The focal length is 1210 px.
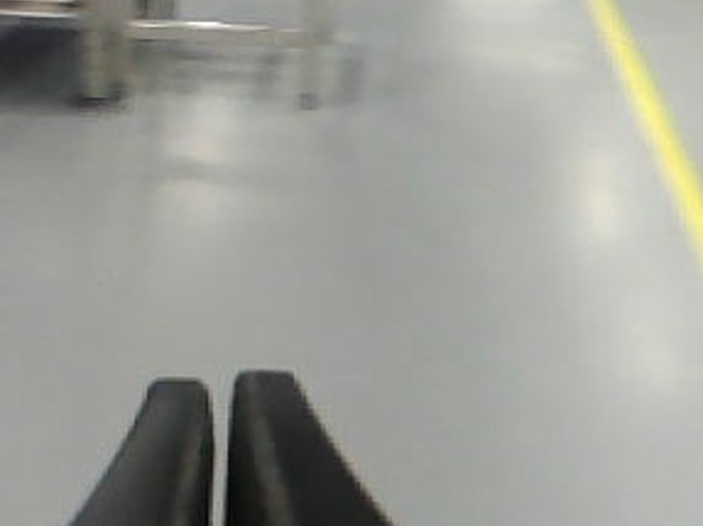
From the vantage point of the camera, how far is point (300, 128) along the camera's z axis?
106.62 inches

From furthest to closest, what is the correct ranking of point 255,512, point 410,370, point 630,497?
point 410,370 → point 630,497 → point 255,512

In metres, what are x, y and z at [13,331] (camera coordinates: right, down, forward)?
(-0.524, 0.108, 1.866)

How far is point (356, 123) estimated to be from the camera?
2750 millimetres

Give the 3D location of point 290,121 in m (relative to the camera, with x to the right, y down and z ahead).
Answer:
(-0.136, -0.321, 2.733)

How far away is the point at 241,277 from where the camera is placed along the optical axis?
208.6cm

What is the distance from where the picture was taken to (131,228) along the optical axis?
2.202 metres

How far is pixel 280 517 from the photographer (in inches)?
3.71

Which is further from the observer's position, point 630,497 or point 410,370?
point 410,370

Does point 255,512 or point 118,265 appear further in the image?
point 118,265

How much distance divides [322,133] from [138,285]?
793 millimetres

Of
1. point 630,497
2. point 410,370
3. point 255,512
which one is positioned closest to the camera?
point 255,512

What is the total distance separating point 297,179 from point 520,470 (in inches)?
37.83

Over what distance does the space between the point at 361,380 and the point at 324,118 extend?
3.496 feet

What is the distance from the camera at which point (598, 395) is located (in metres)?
1.854

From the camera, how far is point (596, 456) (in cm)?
172.0

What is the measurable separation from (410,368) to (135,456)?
1788 millimetres

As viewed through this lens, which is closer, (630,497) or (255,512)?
(255,512)

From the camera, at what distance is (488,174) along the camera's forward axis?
2569 mm

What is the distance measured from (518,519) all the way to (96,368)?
0.637 m

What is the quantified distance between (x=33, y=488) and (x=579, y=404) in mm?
786

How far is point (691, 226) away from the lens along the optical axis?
2404mm

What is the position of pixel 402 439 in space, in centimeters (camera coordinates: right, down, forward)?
(6.9, 24.0, 170.9)
